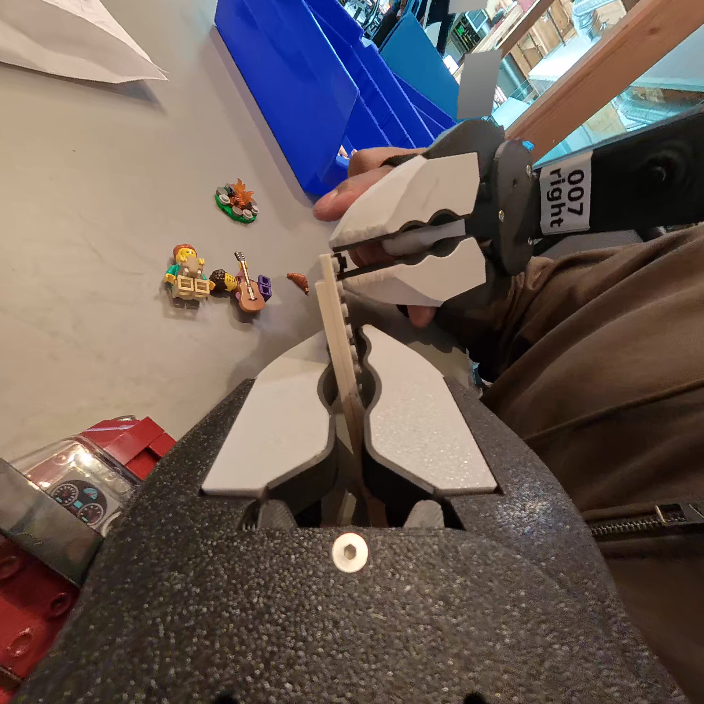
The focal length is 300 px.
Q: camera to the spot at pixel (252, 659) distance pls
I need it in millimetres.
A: About 39 millimetres from the camera.
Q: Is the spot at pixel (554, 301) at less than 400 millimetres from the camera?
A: yes
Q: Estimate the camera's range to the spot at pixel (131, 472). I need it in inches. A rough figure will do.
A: 4 inches.
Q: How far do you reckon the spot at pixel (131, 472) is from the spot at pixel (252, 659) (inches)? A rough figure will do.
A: 3 inches or so.
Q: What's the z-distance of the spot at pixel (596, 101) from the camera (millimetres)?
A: The camera is 1193 millimetres from the spot at pixel (596, 101).
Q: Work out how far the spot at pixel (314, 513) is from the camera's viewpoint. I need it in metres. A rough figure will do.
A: It's 0.16 metres away.
